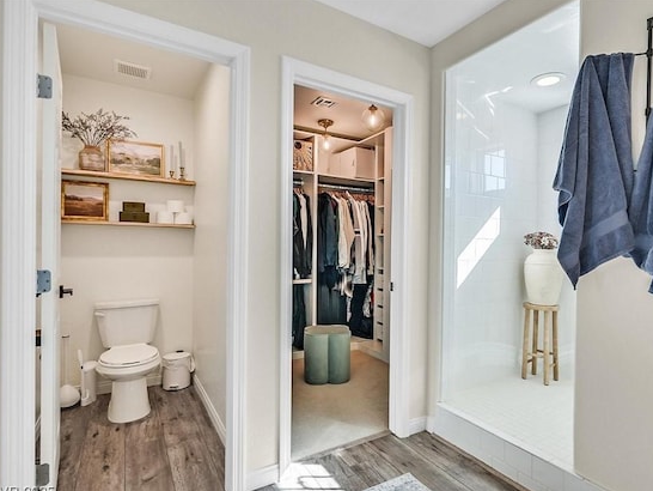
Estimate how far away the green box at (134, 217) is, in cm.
315.6
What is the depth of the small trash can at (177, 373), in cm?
321.5
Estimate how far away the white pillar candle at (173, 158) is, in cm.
338.7
